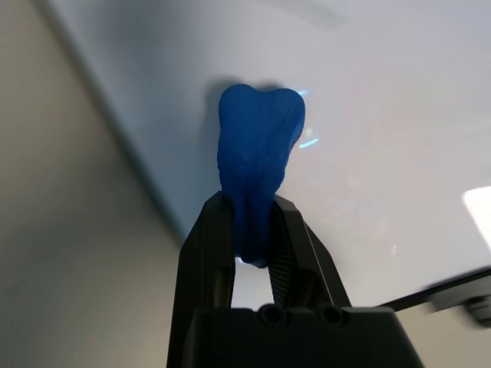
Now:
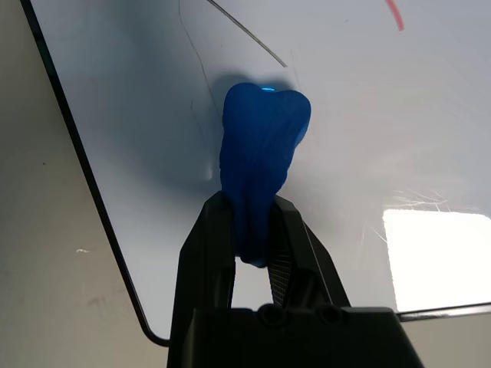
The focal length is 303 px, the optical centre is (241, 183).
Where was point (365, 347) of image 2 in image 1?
on the gripper
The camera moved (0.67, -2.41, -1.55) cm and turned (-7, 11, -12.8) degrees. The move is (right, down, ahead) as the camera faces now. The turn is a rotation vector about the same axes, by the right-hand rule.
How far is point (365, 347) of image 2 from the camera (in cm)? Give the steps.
Match in image 1: it moves with the camera, so can't triangulate
Estimated depth ≈ 6.0 cm
